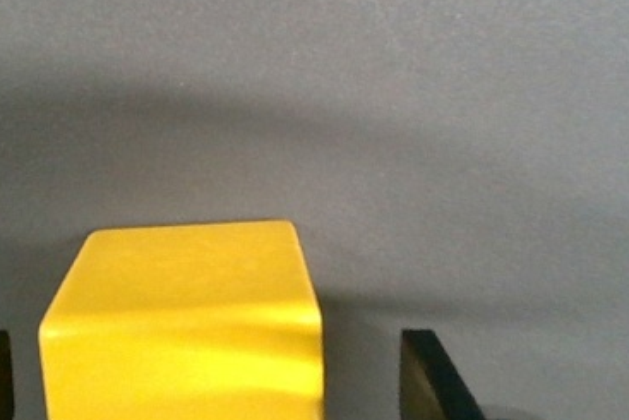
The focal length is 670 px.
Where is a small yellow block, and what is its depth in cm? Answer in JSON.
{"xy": [184, 330], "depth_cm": 11.3}
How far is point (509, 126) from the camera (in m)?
0.163
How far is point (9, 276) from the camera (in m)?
0.163
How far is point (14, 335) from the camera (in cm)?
16.6
